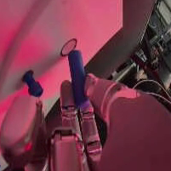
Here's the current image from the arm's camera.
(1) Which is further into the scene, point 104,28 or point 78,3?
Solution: point 104,28
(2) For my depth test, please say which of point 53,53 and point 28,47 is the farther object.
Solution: point 53,53
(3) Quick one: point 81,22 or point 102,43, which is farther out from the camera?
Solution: point 102,43
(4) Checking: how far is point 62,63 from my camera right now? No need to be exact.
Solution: 0.16m
